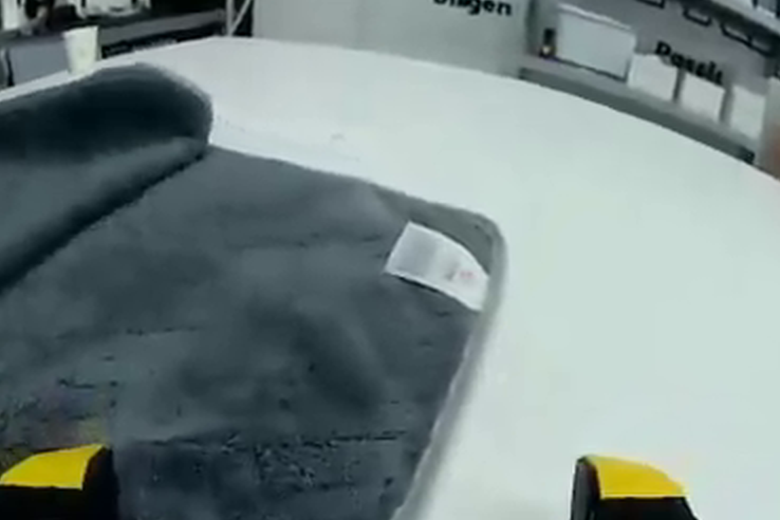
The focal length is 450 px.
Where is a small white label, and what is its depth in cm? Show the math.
Pixel: (428, 258)
Edge pixels: (396, 245), (487, 284)
Size in pixels = sqrt((487 - 396)^2 + (284 - 245)^2) = 99 px
True size ≈ 5.0 cm
Depth = focal length * true size / size in pixels = 450 * 5.0 / 99 = 22.7 cm
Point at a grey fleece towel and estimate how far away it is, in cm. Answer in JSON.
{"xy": [85, 273], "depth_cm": 19.9}
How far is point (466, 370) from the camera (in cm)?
16.9
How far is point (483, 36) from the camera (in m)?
2.201
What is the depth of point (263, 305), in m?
0.190
